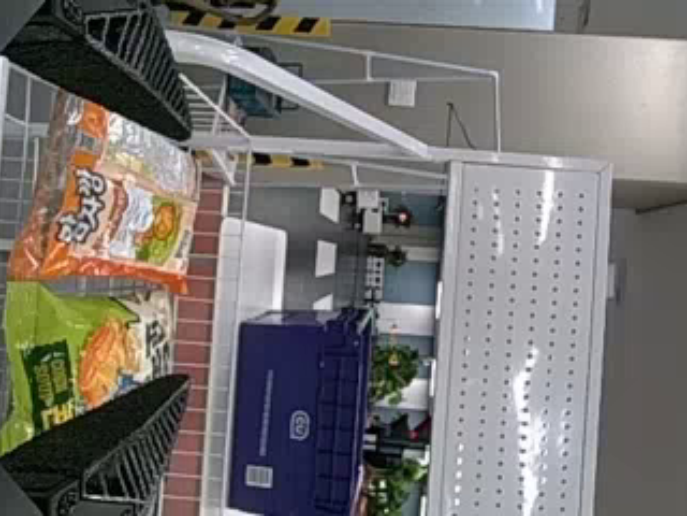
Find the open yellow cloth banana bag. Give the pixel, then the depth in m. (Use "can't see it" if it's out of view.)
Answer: can't see it
orange snack bag visible? Answer yes or no.
Answer: Yes
I'd like the distance from the camera to pixel x=683, y=476.
Answer: Approximately 2.15 m
